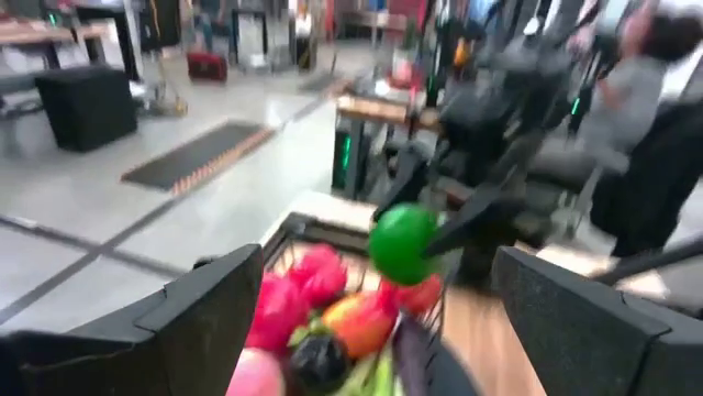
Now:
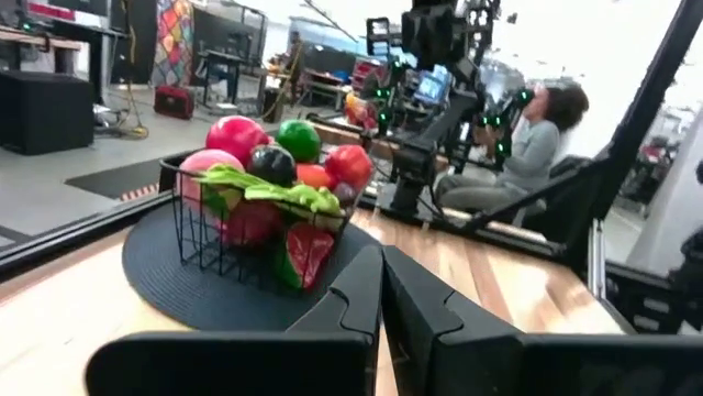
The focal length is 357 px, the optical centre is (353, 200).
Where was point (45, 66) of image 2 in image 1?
[79, 52]
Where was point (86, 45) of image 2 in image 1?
[111, 22]
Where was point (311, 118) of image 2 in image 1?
[349, 90]
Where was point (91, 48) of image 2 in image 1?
[117, 26]
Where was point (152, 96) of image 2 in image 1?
[184, 62]
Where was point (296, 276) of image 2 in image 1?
out of view
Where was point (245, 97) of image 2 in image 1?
[276, 44]
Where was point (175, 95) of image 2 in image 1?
[207, 61]
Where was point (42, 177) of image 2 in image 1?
[101, 176]
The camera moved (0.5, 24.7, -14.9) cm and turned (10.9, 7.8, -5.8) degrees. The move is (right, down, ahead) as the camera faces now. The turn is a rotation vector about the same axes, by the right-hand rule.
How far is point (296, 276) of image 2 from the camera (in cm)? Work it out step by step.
In image 1: out of view, so can't triangulate
Depth ≈ 43.0 cm
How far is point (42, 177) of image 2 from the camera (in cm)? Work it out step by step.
In image 1: (101, 176)
Lens distortion: small
Without the rotation = (101, 176) rotated by (-10.9, -7.8, 5.8) degrees = (21, 214)
Parallax in y = 214 − 177 = 37 px
Pixels from centre = 214 − 200 = 14 px
Depth = (focal length × move down − pixels from centre × move ahead) ÷ parallax = (357 × 24.7 − 14 × (-14.9)) ÷ 37 = (8817.9 − (-208.6)) ÷ 37 = 9026.5 ÷ 37 = 244.0 cm
